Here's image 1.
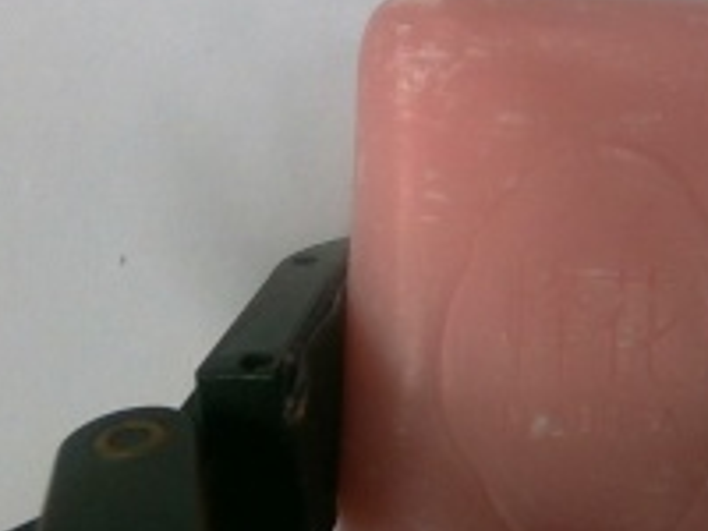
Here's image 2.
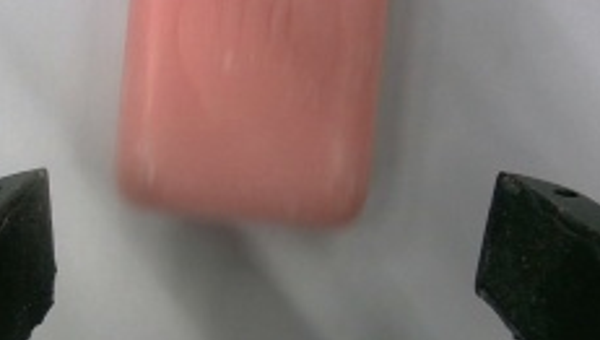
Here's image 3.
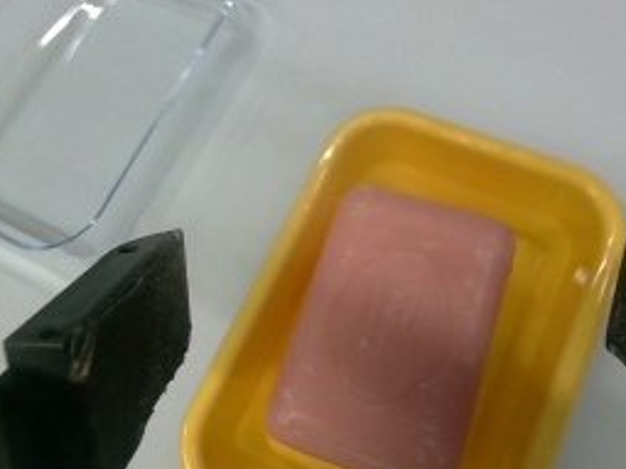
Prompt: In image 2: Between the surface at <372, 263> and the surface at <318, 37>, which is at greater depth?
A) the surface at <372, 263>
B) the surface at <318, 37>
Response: A) the surface at <372, 263>

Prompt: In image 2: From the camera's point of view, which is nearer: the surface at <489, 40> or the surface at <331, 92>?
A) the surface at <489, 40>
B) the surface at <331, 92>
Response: B) the surface at <331, 92>

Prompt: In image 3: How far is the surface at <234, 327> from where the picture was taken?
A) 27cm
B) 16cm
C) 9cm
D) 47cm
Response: B) 16cm

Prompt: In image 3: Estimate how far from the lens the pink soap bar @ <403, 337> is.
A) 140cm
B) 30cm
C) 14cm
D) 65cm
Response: C) 14cm

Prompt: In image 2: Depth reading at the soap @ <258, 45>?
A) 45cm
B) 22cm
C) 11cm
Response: C) 11cm

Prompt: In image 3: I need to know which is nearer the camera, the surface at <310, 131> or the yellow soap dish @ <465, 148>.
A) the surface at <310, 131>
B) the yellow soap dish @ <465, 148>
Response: B) the yellow soap dish @ <465, 148>

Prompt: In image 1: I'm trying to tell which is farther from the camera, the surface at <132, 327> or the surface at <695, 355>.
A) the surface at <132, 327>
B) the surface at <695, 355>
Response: A) the surface at <132, 327>

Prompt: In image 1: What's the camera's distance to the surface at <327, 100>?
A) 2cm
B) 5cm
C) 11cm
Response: C) 11cm

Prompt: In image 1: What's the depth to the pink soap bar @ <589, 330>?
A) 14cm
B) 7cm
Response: B) 7cm

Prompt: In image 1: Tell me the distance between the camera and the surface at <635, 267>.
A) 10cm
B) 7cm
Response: B) 7cm

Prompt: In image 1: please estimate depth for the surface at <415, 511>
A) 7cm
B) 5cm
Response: A) 7cm

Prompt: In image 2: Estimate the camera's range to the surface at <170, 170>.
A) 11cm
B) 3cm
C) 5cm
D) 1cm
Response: A) 11cm

